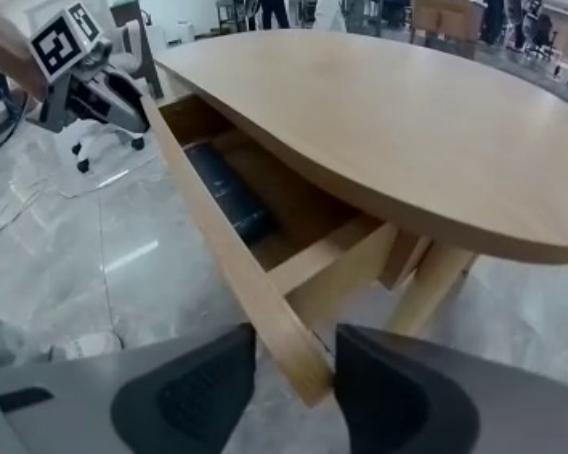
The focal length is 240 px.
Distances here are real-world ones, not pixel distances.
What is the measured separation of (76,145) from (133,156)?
1.604 ft

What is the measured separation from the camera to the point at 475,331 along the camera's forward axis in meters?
0.439

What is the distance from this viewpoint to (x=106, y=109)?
24.6 centimetres

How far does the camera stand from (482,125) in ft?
0.478

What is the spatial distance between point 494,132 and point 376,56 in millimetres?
259

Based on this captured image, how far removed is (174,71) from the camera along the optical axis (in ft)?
1.054

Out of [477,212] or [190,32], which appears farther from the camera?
[190,32]

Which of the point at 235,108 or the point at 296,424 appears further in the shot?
the point at 296,424

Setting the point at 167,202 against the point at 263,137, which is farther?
the point at 167,202

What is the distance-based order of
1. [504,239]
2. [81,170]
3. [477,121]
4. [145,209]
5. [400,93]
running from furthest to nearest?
[81,170]
[145,209]
[400,93]
[477,121]
[504,239]

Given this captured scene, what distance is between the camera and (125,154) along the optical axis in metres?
1.088

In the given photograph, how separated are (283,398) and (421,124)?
483 mm

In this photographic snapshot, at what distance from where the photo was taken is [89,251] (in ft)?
2.212

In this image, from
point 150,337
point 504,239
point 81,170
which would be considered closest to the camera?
point 504,239

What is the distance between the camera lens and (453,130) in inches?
5.50

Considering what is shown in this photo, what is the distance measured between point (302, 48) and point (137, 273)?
672 millimetres

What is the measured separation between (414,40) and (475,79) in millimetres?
2588

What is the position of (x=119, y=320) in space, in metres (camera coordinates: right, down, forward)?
(-0.403, 0.234, 0.521)

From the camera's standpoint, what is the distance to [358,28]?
8.294 feet

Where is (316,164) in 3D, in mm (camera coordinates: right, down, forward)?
(17, -32, 119)

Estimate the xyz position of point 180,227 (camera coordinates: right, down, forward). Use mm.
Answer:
(-320, 3, 723)

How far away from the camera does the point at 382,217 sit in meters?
0.109

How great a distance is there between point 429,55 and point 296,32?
1.398 feet
